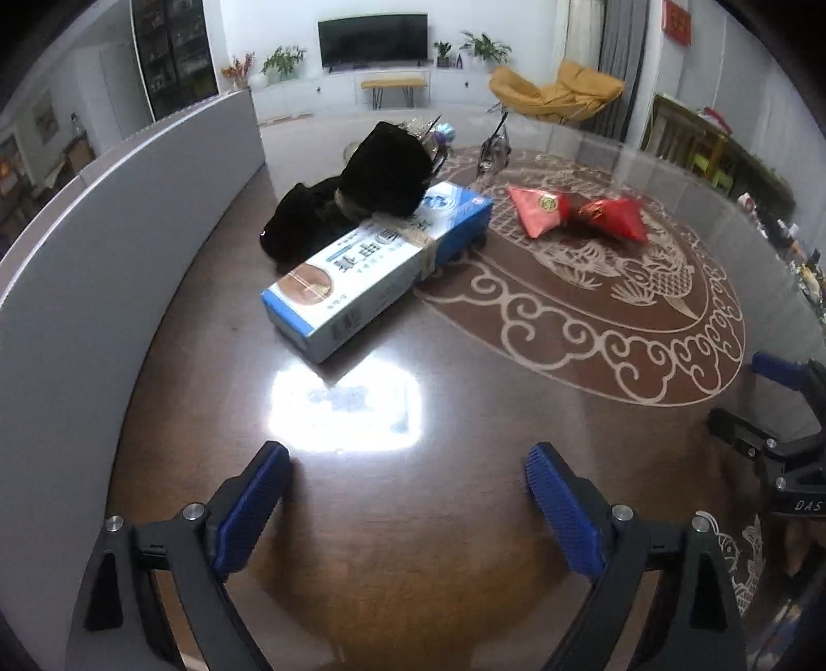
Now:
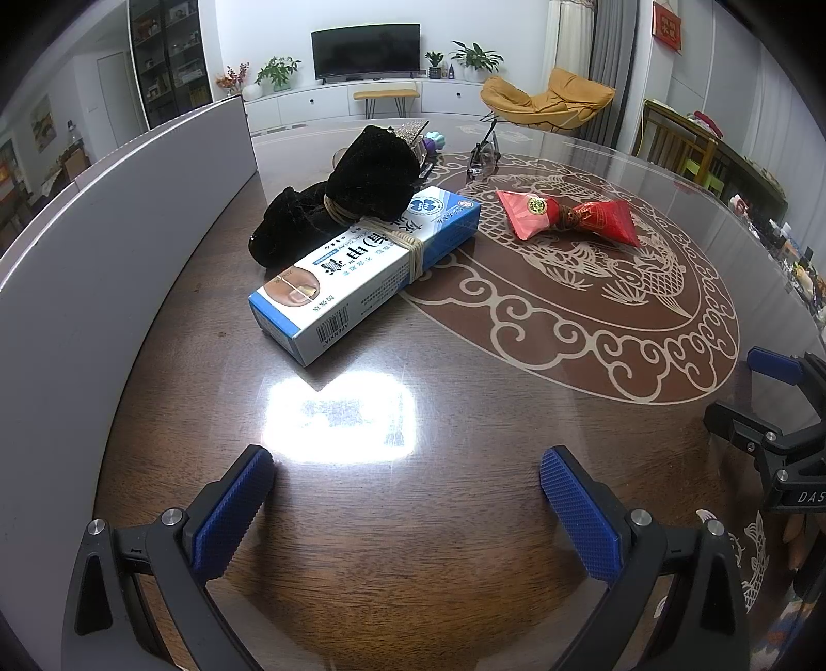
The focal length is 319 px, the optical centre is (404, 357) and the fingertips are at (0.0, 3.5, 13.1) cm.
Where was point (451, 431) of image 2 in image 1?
[461, 430]
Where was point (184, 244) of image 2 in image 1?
[192, 237]
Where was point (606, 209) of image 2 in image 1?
[616, 207]
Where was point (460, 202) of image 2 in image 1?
[472, 198]
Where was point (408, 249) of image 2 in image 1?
[421, 247]
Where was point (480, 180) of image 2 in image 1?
[491, 175]
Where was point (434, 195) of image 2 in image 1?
[446, 191]
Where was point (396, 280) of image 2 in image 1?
[408, 277]
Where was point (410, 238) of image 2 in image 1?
[423, 235]
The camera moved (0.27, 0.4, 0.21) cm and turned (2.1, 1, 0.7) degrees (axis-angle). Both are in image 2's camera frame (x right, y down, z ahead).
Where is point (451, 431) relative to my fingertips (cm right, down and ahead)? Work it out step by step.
Same point in image 1: (461, 430)
Lens distortion: small
Corrected for the turn = (461, 430) rotated by (-2.1, -1, -0.7) degrees = (457, 441)
Parallax in y = 441 − 431 = 10 px
Pixels from centre = 441 − 357 = 84 px
Depth = (focal length × move down − pixels from centre × move ahead) ÷ parallax = (319 × 0.4 − 84 × 0.21) ÷ 10 = (127.6 − 17.64) ÷ 10 = 109.96 ÷ 10 = 11.0 cm
Right of the camera = (x − centre x) × depth ÷ focal length = (451 − 404) × 11.0 ÷ 319 = 1.6 cm
Down from the camera = (y − centre y) × depth ÷ focal length = (431 − 357) × 11.0 ÷ 319 = 2.6 cm
From the fingertips = (right, down, depth) − fingertips = (1.6, 2.6, 11.0) − (0.0, 3.5, 13.1) = (1.6, -0.9, -2.1) cm
Would closing now pinch that exact spot? maybe
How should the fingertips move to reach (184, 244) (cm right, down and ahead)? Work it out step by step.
Same point in image 1: (192, 237)
Lens distortion: too large to triangulate
Depth ≈ 17.3 cm
Right of the camera ≈ -15.4 cm
Down from the camera ≈ -7.9 cm
From the fingertips = (right, down, depth) − fingertips = (-15.4, -7.9, 17.3) − (0.0, 3.5, 13.1) = (-15.4, -11.4, 4.2) cm
Would closing now pinch that exact spot? no
